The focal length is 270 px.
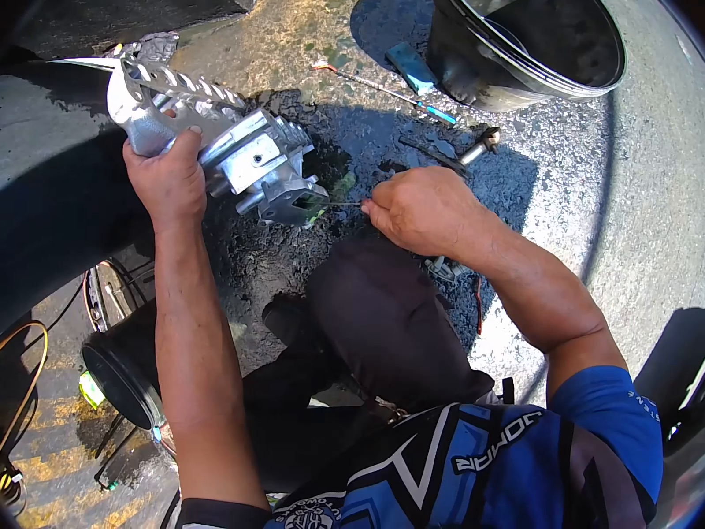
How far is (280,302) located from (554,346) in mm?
593

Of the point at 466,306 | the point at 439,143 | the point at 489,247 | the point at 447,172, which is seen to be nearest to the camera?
the point at 489,247

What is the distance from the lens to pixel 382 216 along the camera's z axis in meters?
0.277

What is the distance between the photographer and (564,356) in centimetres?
20.9

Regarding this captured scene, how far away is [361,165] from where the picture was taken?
57.1 centimetres

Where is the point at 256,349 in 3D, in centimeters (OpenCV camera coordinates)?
(-30.3, 26.4, 78.9)

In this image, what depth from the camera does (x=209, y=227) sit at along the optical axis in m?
0.649

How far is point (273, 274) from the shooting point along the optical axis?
684mm

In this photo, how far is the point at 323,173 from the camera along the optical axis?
0.584 m

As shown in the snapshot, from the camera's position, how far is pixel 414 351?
0.327 meters

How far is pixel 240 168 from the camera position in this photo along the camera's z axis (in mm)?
248

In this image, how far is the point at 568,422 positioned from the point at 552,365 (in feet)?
0.375

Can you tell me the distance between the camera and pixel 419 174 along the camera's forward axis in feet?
0.812

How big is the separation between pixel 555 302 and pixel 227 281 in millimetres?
740

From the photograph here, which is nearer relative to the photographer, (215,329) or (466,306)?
(215,329)

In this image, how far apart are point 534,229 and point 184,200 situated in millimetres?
710

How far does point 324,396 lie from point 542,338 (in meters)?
0.831

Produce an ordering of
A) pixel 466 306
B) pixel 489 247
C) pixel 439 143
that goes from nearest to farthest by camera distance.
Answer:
pixel 489 247 < pixel 439 143 < pixel 466 306

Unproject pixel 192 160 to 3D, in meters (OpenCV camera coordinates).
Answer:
(-0.141, -0.094, 0.198)

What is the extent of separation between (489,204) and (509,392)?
16.21 inches

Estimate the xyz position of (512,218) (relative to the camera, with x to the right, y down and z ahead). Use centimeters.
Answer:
(38.6, -11.4, 56.8)

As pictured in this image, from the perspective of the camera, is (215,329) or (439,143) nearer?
(215,329)
